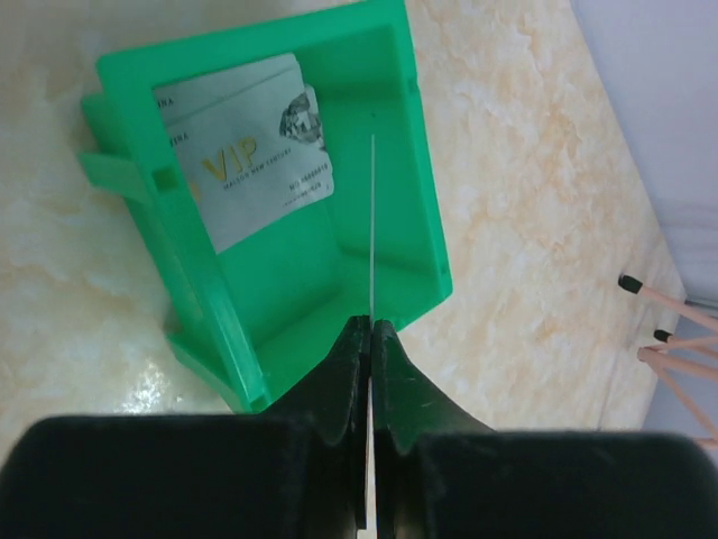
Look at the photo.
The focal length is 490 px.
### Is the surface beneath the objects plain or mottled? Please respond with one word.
Mottled

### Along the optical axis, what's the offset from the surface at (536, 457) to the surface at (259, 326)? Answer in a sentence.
The surface at (259, 326) sits 23.4 centimetres further back.

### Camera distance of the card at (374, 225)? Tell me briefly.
25.0 centimetres or so.

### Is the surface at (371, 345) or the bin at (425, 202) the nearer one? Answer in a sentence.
It looks like the surface at (371, 345) is nearer.

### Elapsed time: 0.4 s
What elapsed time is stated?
0.4 s

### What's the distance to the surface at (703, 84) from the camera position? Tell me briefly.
44.8 centimetres or so.

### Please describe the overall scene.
An open green plastic container holding silver cards, with gold VIP lettering visible, rests on a mottled beige surface. The dark jaws of a gripper extend from the bottom edge of the view. Several thin pinkish rods, some with black tips, appear at the right edge.

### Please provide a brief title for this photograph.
Cards in a Green Container

